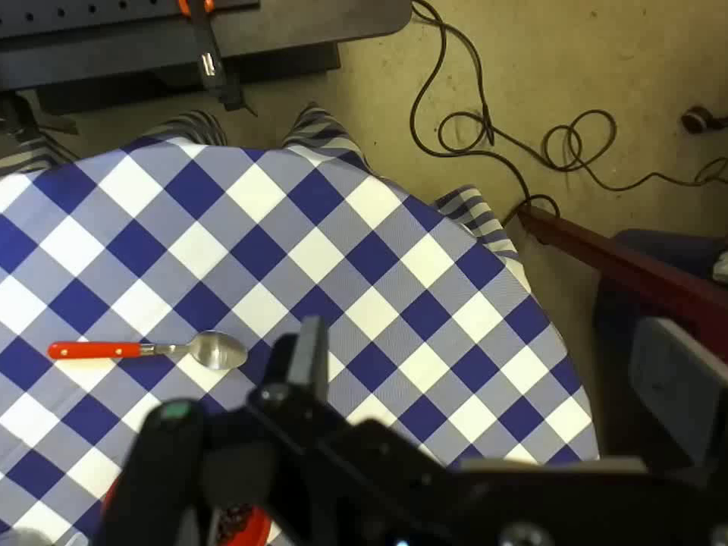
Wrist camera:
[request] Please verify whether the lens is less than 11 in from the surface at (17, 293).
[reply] no
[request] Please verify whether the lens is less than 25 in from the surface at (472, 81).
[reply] no
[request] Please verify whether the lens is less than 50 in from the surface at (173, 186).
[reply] yes
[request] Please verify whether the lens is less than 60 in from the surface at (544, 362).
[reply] yes
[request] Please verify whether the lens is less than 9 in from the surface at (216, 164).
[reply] no
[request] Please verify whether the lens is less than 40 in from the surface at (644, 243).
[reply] no
